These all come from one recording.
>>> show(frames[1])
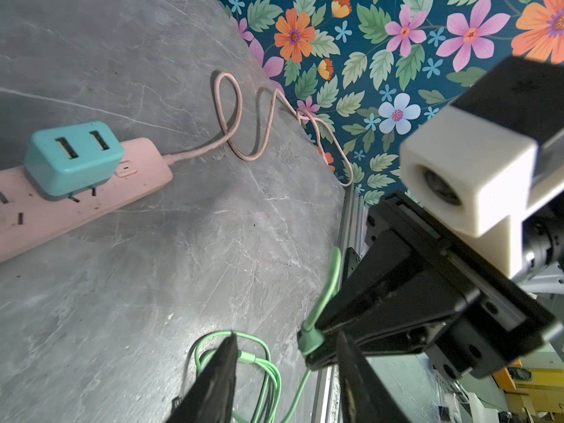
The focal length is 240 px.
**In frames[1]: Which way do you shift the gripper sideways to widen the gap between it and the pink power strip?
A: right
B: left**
A

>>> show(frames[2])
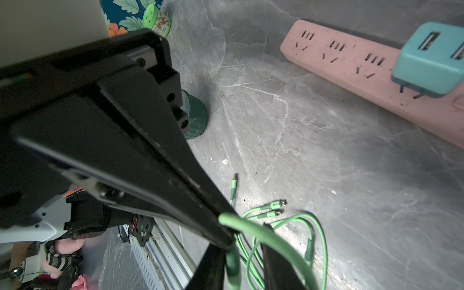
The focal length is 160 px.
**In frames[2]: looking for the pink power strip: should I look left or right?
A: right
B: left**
A

